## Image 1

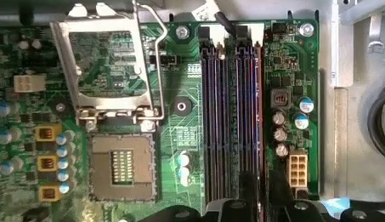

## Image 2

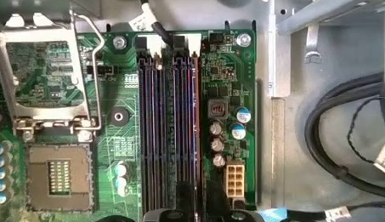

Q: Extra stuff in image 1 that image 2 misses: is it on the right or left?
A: Left.
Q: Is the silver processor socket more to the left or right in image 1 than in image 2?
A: Right.
